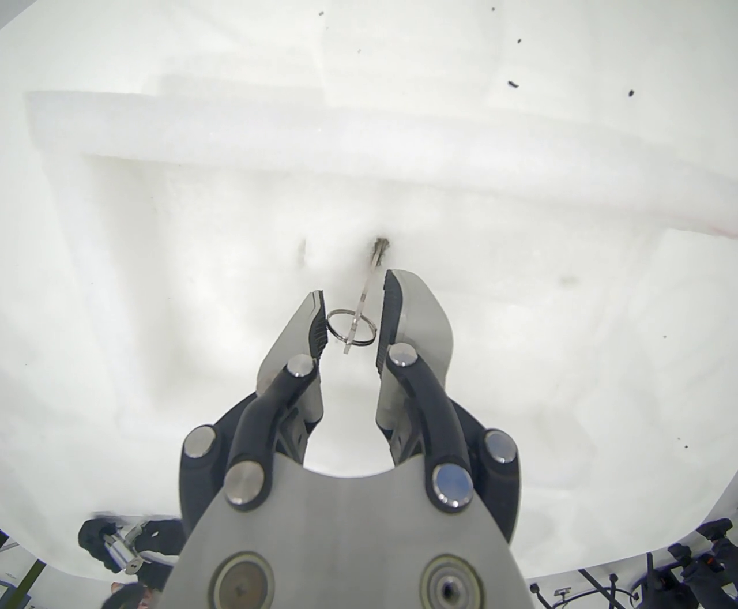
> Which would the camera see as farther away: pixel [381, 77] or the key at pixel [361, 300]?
The key at pixel [361, 300] sits farther back.
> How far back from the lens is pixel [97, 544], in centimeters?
28.2 centimeters, roughly.
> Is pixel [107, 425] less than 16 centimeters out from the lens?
No.
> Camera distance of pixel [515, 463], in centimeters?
I'd say 6.7 centimeters.
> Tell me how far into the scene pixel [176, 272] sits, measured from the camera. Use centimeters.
Estimated at 15.5 centimeters.
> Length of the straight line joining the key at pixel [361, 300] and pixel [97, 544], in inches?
Straight line: 17.2 inches.
